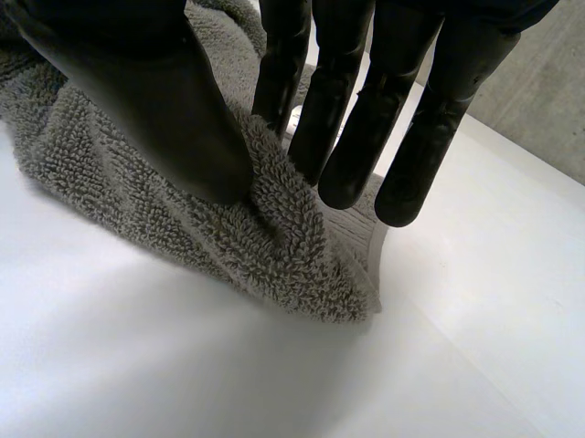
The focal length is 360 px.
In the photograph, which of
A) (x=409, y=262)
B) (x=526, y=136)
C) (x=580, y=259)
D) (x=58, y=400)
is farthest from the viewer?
(x=526, y=136)

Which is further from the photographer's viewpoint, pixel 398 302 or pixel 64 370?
pixel 398 302

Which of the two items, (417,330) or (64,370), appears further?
(417,330)

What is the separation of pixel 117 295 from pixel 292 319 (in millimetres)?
68

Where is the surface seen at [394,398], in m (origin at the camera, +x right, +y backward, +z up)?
(0.041, -0.139, -0.071)

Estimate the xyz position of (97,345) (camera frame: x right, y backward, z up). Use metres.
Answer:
(-0.064, -0.120, -0.043)

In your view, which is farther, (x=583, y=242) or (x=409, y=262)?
(x=583, y=242)

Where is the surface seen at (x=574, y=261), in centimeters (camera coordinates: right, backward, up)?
(24.4, -30.5, -3.9)

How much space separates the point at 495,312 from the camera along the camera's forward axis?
20.4 centimetres

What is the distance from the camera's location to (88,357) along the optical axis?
4.58 inches

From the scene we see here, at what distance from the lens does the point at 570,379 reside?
185 mm

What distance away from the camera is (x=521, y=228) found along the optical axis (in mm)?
318

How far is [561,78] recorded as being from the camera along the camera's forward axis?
1.808ft

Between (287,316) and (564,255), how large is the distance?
0.286 metres

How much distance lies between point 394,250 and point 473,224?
113 millimetres

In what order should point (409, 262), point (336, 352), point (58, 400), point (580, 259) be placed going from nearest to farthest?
point (58, 400)
point (336, 352)
point (409, 262)
point (580, 259)

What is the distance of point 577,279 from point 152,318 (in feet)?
1.029

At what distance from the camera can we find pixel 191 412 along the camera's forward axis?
113mm

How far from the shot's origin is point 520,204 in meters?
0.367

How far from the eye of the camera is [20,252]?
13.3cm

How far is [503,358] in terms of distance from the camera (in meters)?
0.177

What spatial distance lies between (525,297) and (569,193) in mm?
351

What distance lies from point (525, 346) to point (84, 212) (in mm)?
227
